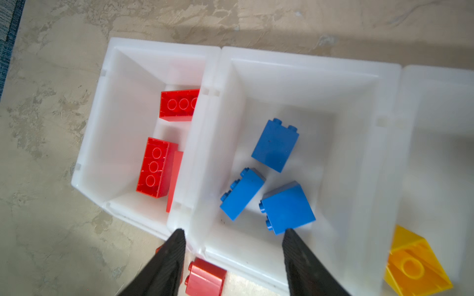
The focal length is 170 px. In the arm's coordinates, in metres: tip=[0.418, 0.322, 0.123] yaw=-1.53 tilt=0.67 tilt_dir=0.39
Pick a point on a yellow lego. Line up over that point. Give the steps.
Yellow lego: at (415, 274)
Where the gripper would land: (255, 207)
Gap right in the picture ≈ 0.119 m
Gap up in the picture ≈ -0.033 m
Picture right, in the arm's axes = (cos(yaw), sin(yaw)) = (cos(-1.53), sin(-1.53)) = (0.041, -0.999)
Picture up, in the arm's axes = (-sin(yaw), cos(yaw)) = (0.999, 0.041)
Move = gap right * picture right + gap up * picture up = 0.119 * (0.041, -0.999) + (-0.033) * (0.999, 0.041) = (-0.028, -0.120) m
Target = tip + move = (0.418, 0.322) + (-0.028, -0.120) = (0.390, 0.202) m
Length of the move = sqrt((-0.028)^2 + (-0.120)^2) = 0.123 m
Lined up already (within 0.02 m)? 0.123 >= 0.02, so no
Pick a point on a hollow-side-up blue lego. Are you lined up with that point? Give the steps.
Hollow-side-up blue lego: at (285, 207)
Where the gripper would land: (255, 207)
Gap right in the picture ≈ 0.031 m
Gap up in the picture ≈ 0.007 m
Picture right, in the arm's axes = (cos(yaw), sin(yaw)) = (cos(-1.53), sin(-1.53)) = (0.041, -0.999)
Picture up, in the arm's axes = (-sin(yaw), cos(yaw)) = (0.999, 0.041)
Move = gap right * picture right + gap up * picture up = 0.031 * (0.041, -0.999) + 0.007 * (0.999, 0.041) = (0.008, -0.031) m
Target = tip + move = (0.418, 0.322) + (0.008, -0.031) = (0.426, 0.291) m
Length of the move = sqrt(0.008^2 + (-0.031)^2) = 0.032 m
Lined up (within 0.02 m)? 0.032 >= 0.02, so no
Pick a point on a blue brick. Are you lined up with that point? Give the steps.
Blue brick: at (277, 141)
Where the gripper would land: (255, 207)
Gap right in the picture ≈ 0.027 m
Gap up in the picture ≈ 0.063 m
Picture right, in the arm's axes = (cos(yaw), sin(yaw)) = (cos(-1.53), sin(-1.53)) = (0.041, -0.999)
Picture up, in the arm's axes = (-sin(yaw), cos(yaw)) = (0.999, 0.041)
Move = gap right * picture right + gap up * picture up = 0.027 * (0.041, -0.999) + 0.063 * (0.999, 0.041) = (0.064, -0.024) m
Target = tip + move = (0.418, 0.322) + (0.064, -0.024) = (0.482, 0.298) m
Length of the move = sqrt(0.064^2 + (-0.024)^2) = 0.068 m
Lined up (within 0.02 m)? 0.068 >= 0.02, so no
